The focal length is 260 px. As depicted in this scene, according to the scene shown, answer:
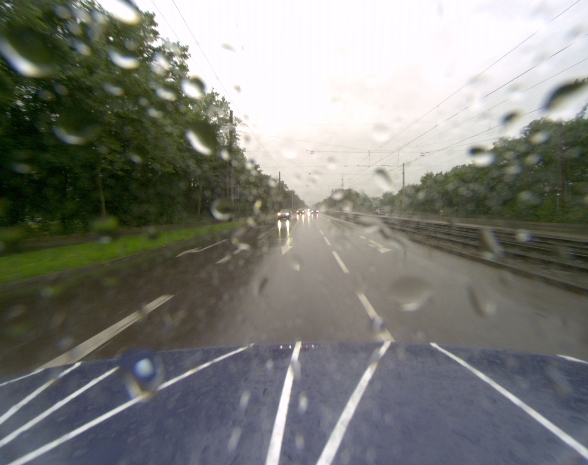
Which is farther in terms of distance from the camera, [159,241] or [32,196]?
[32,196]

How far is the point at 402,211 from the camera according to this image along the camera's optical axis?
62457 millimetres

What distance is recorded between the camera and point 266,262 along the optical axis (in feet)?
27.3

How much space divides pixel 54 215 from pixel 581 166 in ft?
145

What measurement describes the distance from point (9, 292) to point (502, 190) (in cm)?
4236

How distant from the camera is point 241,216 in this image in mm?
42306

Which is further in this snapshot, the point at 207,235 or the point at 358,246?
the point at 207,235

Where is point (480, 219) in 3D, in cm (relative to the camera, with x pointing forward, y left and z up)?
(3181, -2294, 165)

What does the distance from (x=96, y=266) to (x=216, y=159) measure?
25608mm

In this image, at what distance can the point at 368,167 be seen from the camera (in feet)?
85.8

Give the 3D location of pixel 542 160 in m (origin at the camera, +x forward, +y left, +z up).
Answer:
(29.48, -29.03, 8.36)

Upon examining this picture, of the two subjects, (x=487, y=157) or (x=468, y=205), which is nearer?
(x=487, y=157)

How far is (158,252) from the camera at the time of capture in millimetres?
10975

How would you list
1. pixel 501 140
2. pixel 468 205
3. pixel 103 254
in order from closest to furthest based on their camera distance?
pixel 103 254, pixel 501 140, pixel 468 205

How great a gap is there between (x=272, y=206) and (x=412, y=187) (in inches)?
1263

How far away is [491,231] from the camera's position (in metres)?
15.6

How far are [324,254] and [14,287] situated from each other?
8177 mm

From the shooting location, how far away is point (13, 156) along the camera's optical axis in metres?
12.3

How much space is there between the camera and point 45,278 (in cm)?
693

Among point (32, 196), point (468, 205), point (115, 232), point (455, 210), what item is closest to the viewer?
point (32, 196)

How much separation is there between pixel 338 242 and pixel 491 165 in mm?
42559

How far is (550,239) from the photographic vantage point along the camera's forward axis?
11.8 metres

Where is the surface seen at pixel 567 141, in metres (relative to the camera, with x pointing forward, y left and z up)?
(26.08, -28.52, 9.49)
